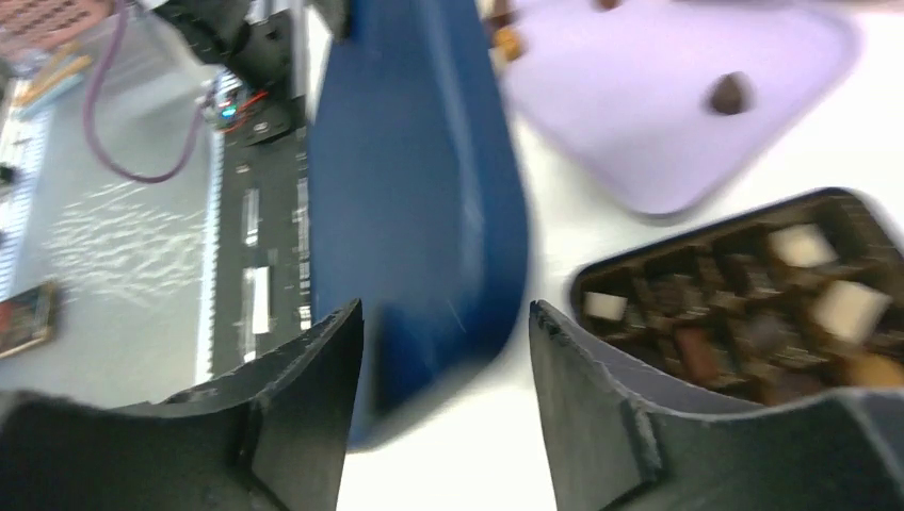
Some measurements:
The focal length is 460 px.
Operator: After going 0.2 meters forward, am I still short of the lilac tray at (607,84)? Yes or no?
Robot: Yes.
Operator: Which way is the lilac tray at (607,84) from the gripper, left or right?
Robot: Right.
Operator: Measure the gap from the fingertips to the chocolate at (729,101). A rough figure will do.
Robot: 33 centimeters.
